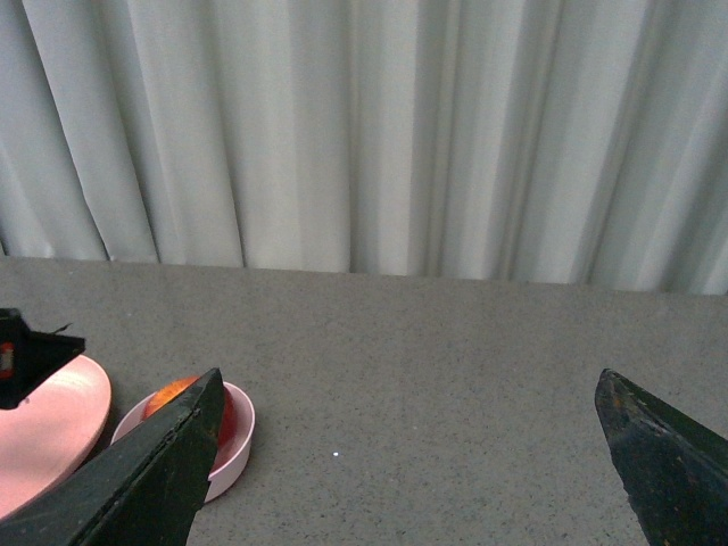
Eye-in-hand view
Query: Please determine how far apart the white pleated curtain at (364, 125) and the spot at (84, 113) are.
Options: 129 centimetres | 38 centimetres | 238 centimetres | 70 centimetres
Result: 38 centimetres
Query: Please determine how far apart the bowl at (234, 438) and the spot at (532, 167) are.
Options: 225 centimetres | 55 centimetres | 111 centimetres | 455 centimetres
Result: 55 centimetres
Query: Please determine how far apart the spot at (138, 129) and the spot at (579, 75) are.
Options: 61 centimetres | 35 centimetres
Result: 61 centimetres
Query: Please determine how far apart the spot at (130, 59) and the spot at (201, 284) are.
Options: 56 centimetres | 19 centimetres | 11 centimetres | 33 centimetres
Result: 33 centimetres
